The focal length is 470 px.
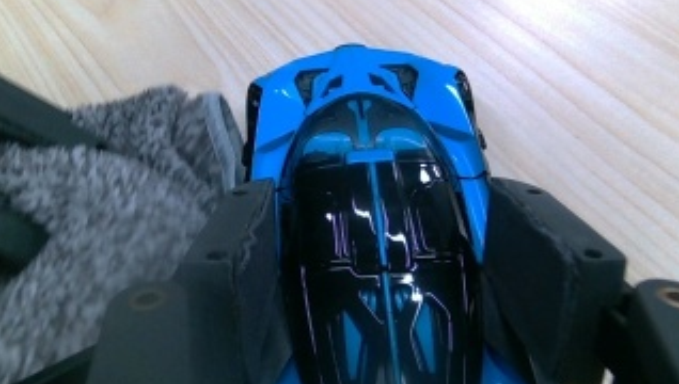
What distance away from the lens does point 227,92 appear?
0.17m

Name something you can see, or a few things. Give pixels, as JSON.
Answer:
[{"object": "blue toy car", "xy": [370, 146]}]

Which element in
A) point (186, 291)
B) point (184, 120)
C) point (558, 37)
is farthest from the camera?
point (558, 37)

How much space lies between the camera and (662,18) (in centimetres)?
18.2

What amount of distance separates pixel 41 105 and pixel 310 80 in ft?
0.23

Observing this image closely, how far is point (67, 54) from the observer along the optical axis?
7.39 inches

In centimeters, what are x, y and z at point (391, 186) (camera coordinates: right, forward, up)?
(1.2, 10.4, 0.1)

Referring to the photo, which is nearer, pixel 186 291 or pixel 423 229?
pixel 186 291

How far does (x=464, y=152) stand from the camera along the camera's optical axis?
12.0 centimetres

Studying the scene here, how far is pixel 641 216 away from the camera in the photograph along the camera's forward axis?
137 mm

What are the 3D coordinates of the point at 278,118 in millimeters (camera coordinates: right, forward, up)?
(-16, 124, 20)

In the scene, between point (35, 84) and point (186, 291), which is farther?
point (35, 84)

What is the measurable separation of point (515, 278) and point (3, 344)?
0.09 meters

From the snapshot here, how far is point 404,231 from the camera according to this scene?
9.9cm

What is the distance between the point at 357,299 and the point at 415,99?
67 millimetres

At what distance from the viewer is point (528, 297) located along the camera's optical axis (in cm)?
7.7

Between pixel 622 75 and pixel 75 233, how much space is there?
0.18 metres

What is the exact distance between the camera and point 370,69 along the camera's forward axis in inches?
5.71
